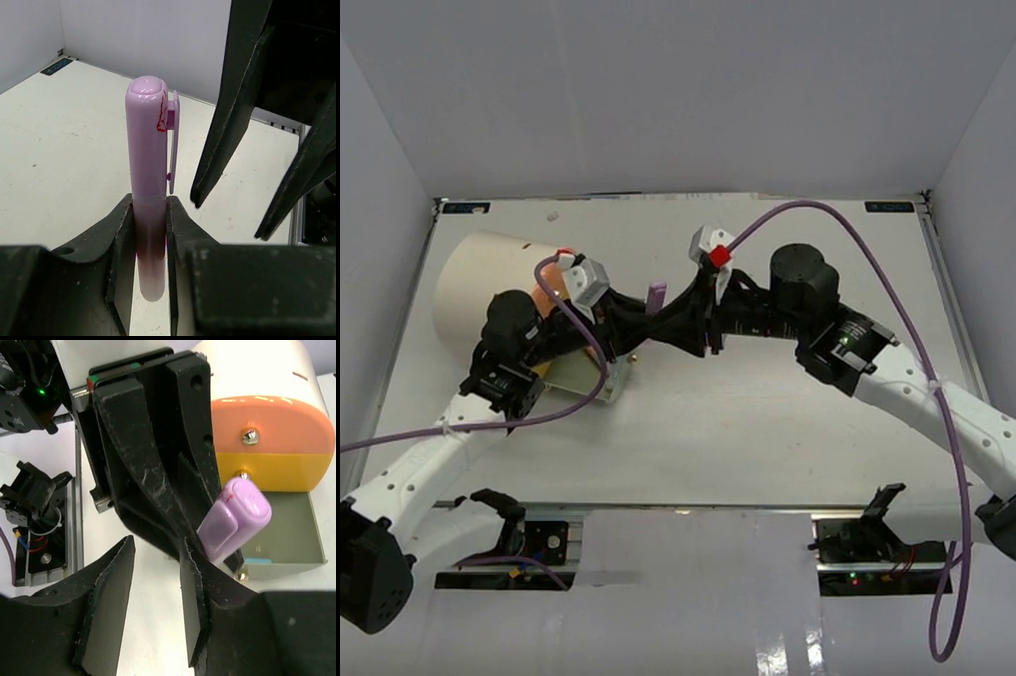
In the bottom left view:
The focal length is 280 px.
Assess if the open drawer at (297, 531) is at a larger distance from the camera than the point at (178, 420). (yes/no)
Yes.

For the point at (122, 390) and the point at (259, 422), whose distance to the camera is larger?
Comparing how far the point at (122, 390) and the point at (259, 422) are from the camera, the farther is the point at (259, 422).

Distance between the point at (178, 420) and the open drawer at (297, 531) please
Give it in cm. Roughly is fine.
A string stretched from the point at (178, 420) to the open drawer at (297, 531) would measure 34 centimetres.

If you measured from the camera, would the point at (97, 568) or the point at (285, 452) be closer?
In this photo, of the point at (97, 568) and the point at (285, 452), the one closer to the camera is the point at (97, 568).

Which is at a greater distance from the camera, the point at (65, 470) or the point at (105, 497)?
Comparing the point at (105, 497) and the point at (65, 470), the more distant object is the point at (65, 470).

